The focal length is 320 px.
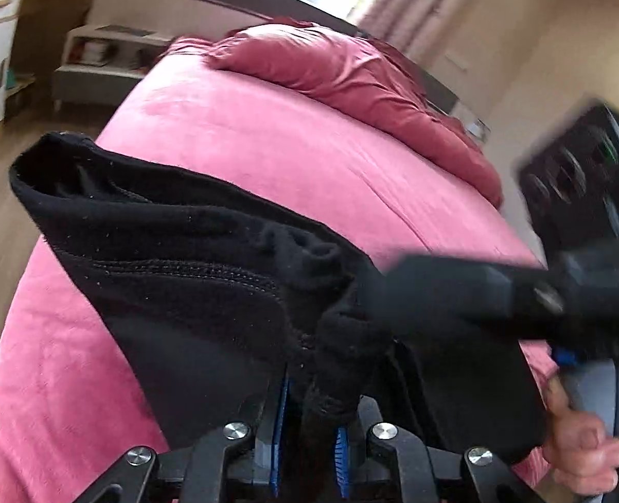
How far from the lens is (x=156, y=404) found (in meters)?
0.146

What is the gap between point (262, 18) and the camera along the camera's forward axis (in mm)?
1435

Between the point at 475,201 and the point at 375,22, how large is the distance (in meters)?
1.325

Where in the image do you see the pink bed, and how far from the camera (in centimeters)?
(265,141), 58.8 centimeters

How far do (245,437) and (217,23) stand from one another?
195.1 cm

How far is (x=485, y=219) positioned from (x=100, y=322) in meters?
1.300

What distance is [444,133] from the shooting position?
4.549 feet

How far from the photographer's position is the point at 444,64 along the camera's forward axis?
6.442ft

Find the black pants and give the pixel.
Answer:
(192, 254)

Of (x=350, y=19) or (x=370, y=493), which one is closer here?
(x=370, y=493)

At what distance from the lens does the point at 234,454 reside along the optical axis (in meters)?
0.065

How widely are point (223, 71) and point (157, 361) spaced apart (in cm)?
105.3

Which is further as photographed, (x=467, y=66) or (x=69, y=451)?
(x=467, y=66)

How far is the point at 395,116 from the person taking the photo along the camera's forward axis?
4.091ft

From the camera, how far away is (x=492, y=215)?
131.3 cm

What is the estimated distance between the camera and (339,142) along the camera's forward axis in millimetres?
809

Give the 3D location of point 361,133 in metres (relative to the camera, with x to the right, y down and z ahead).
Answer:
(0.180, -0.417, 1.051)

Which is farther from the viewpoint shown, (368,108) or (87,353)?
(368,108)

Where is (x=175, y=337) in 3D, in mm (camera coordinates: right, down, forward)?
(-70, 44, 151)

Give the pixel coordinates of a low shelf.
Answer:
(106, 53)

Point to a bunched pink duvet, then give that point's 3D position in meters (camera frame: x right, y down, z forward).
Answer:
[340, 73], at (0.122, -0.709, 1.114)
